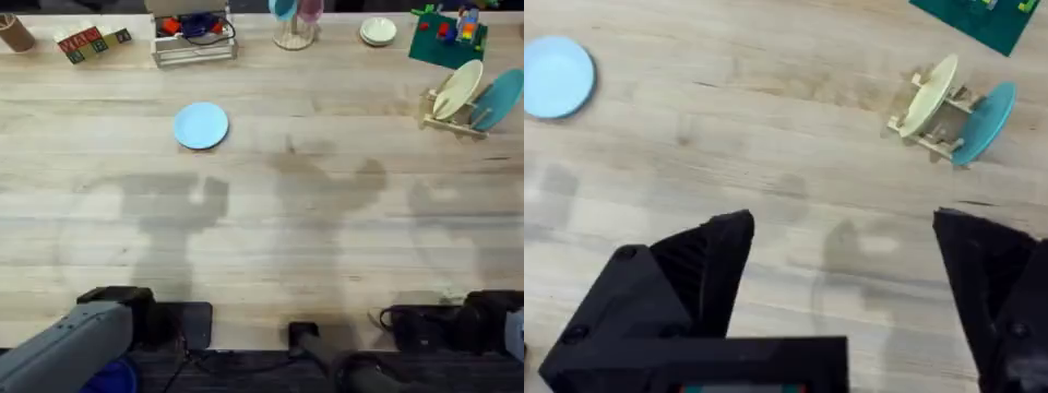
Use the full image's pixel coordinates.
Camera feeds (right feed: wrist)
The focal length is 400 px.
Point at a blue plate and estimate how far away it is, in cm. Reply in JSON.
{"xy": [552, 76], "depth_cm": 55.0}
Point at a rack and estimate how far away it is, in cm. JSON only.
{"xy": [934, 133], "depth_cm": 54.3}
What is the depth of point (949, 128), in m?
0.545
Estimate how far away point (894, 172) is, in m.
0.542
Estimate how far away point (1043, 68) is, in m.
0.559
